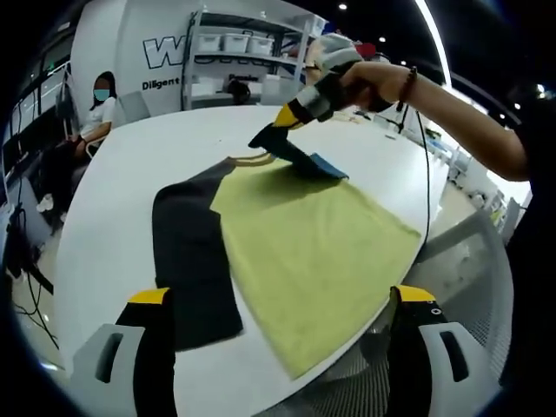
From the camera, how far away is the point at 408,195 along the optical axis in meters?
0.473

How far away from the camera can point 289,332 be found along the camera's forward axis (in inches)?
6.66

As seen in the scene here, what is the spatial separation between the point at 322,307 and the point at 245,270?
10.6 centimetres

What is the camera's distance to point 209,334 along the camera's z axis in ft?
0.496

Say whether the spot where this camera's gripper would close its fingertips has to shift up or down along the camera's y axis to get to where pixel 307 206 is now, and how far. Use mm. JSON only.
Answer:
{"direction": "up", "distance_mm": 55}

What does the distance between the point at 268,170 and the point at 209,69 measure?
257.1 cm

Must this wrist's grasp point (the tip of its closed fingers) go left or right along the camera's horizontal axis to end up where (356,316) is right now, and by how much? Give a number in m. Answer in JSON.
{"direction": "right", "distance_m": 0.096}

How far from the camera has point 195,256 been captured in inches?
8.54

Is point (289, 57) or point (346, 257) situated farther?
point (289, 57)

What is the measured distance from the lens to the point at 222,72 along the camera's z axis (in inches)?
80.34

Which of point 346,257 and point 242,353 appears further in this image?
point 346,257

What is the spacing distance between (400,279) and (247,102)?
2.346 meters

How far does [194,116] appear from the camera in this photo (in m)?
0.745

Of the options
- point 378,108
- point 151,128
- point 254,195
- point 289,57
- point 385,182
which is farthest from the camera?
point 289,57

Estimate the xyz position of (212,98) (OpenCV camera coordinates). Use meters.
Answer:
(-0.804, -1.259, 1.733)

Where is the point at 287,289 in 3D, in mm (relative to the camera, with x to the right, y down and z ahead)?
(7, 99, 210)

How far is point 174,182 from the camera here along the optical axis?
337 mm

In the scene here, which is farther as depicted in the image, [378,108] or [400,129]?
[400,129]

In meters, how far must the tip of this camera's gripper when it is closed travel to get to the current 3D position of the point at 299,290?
0.103

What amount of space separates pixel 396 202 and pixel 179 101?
2703 mm

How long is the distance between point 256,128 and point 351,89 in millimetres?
528

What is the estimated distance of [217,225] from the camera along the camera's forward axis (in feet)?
0.837

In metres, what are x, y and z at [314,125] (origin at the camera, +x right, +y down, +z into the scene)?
(0.159, -0.421, 0.861)

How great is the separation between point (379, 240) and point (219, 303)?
0.281 meters

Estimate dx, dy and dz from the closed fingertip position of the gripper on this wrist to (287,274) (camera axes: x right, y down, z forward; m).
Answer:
(0.008, 0.034, 0.101)

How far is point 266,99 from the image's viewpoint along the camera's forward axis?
208.9 centimetres

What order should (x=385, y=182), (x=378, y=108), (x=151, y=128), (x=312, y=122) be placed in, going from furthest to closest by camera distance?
(x=312, y=122) → (x=151, y=128) → (x=385, y=182) → (x=378, y=108)
